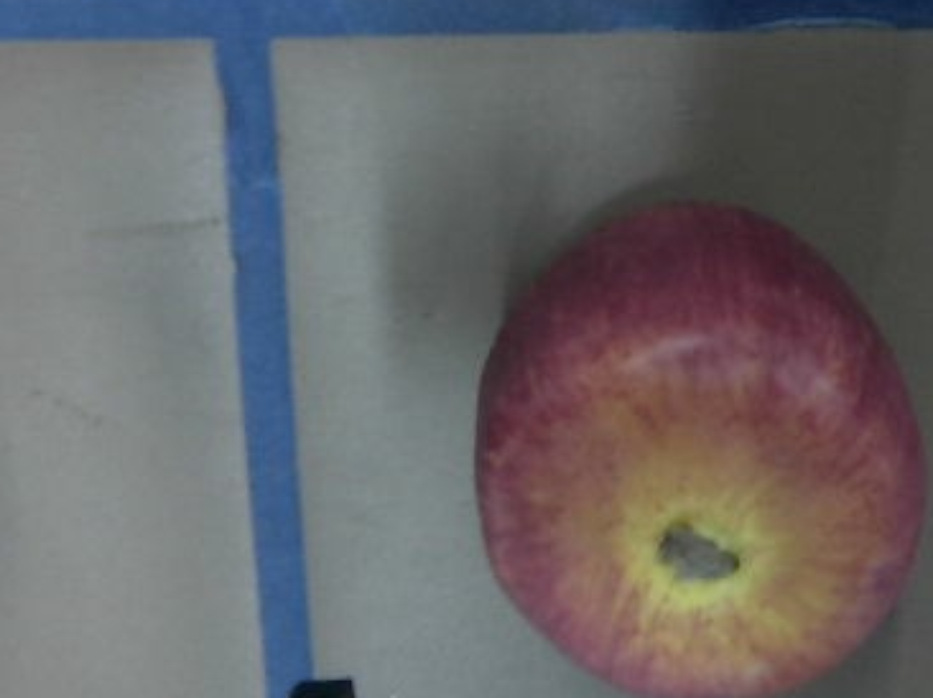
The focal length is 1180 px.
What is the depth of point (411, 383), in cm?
22.6
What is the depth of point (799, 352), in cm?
17.1
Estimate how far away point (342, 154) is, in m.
0.21
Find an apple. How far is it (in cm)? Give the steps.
Position in the image: (699, 449)
Endpoints: (477, 450), (921, 450)
Size in the image = 921 - 477 = 444 px
True size ≈ 6.8 cm
Depth = focal length * true size / size in the image = 1180 * 6.8 / 444 = 18.1 cm
